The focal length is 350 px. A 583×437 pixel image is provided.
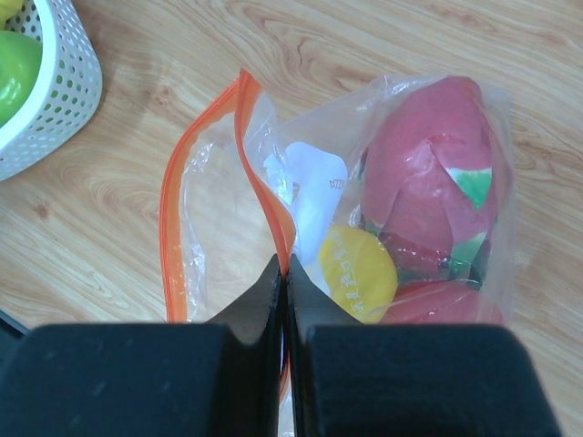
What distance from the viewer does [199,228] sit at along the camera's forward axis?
12.66 inches

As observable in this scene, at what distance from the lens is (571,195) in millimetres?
265

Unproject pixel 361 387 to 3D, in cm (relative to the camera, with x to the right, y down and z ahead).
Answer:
(0.6, 1.5, 3.0)

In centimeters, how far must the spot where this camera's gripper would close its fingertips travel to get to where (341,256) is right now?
7.5

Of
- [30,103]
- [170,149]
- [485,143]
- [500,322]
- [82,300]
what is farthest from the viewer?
[82,300]

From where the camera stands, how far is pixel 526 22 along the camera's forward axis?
0.881 feet

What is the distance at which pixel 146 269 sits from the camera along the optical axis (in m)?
0.333

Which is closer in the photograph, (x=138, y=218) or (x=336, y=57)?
(x=336, y=57)

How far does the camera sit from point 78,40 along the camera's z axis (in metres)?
0.298

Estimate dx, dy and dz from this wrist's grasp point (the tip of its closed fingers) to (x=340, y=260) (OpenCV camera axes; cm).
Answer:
(3.3, 0.7, 6.7)

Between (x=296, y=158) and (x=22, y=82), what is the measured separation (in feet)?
0.819

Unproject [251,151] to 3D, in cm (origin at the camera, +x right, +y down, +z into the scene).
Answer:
(-1.6, -2.9, 15.5)

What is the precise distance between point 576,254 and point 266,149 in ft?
0.852

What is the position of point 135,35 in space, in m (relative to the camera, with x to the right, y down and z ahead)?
(-0.144, -0.172, 0.331)

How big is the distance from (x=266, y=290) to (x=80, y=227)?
0.315 meters

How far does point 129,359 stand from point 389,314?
0.693 feet

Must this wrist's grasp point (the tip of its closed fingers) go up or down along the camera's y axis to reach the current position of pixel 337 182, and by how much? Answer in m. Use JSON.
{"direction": "up", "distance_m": 0.037}

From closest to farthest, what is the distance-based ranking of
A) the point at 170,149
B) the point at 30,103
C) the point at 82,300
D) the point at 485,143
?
the point at 485,143 → the point at 30,103 → the point at 170,149 → the point at 82,300

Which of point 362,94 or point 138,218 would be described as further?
point 138,218

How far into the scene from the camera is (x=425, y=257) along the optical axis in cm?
21.2

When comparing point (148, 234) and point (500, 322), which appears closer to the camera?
point (500, 322)

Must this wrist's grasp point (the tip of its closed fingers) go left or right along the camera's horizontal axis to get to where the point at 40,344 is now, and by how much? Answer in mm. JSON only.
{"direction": "left", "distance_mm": 22}

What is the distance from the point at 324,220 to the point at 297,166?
0.029 m

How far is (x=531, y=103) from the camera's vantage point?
0.883 ft

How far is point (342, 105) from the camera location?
29.5 centimetres

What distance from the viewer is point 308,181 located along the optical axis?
0.546ft

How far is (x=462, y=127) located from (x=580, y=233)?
153 mm
